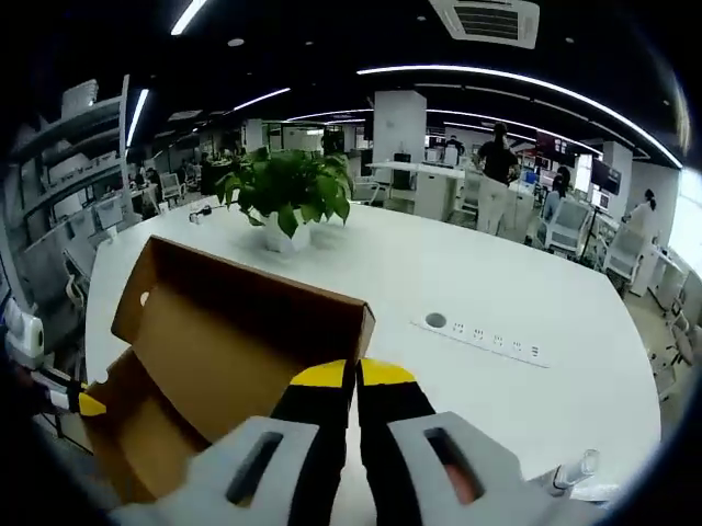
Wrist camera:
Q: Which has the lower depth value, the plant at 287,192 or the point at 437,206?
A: plant at 287,192
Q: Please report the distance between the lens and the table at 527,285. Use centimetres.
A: 48.5
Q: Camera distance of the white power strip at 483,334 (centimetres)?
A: 35.7
